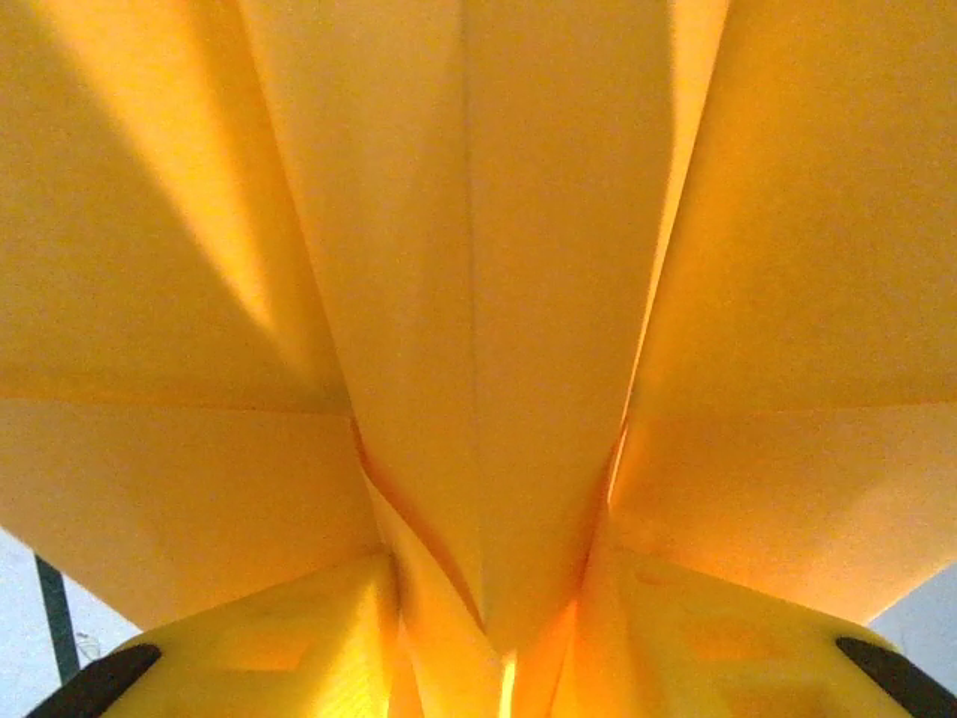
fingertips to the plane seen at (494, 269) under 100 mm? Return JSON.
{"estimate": true}

